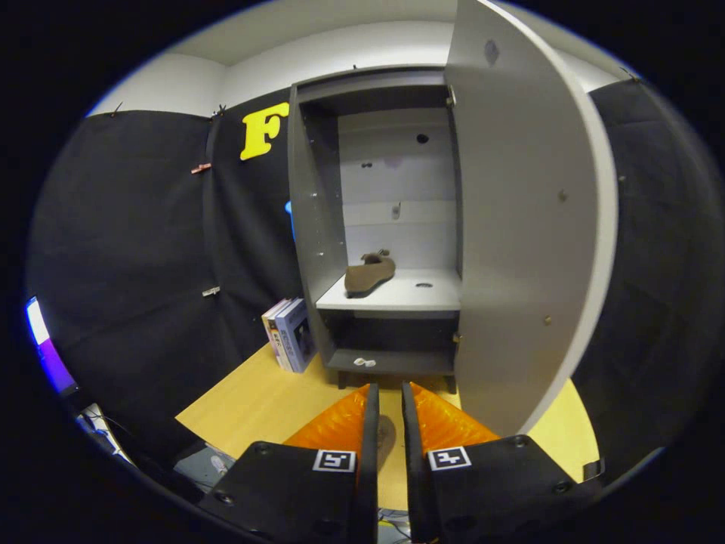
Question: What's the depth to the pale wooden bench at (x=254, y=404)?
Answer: 60.5 cm

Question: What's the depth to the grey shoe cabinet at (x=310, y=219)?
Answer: 55.5 cm

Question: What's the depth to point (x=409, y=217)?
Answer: 72.9 cm

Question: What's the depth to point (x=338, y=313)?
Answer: 72.2 cm

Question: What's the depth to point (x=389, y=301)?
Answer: 55.1 cm

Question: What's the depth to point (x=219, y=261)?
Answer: 104.5 cm

